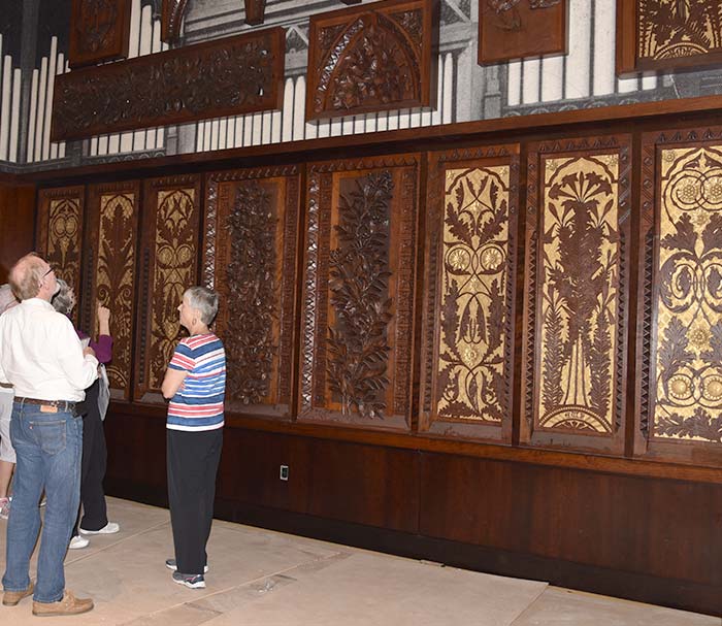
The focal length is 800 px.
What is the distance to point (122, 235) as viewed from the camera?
248 inches

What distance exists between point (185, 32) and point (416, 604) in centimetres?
452

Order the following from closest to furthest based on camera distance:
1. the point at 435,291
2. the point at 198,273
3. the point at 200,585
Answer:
1. the point at 200,585
2. the point at 435,291
3. the point at 198,273

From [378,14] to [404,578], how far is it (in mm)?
3452

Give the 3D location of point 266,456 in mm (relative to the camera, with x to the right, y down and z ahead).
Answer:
(-636, 966, 5422)

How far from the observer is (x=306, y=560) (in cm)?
466

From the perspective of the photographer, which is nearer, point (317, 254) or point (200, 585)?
point (200, 585)

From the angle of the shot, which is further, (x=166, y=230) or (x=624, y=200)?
(x=166, y=230)

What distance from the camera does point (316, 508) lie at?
5.19 meters

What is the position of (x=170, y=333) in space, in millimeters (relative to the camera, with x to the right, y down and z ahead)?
(-1410, 153, 5961)

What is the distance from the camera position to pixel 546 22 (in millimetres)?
4613

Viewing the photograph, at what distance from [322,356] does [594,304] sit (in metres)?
1.80

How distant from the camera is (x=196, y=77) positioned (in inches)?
236

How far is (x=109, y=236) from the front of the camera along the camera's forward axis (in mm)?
6371

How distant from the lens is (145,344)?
6.10 m

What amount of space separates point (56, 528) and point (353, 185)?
275cm

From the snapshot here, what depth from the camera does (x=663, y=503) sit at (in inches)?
161

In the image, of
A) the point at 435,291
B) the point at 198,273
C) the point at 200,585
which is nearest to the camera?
the point at 200,585

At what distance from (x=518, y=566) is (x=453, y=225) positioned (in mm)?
1989

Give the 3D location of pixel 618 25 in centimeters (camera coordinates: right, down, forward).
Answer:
(141, -157, 439)

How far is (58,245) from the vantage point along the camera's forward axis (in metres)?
6.70

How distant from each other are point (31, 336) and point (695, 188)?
3.31m

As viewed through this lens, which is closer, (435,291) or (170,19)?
(435,291)
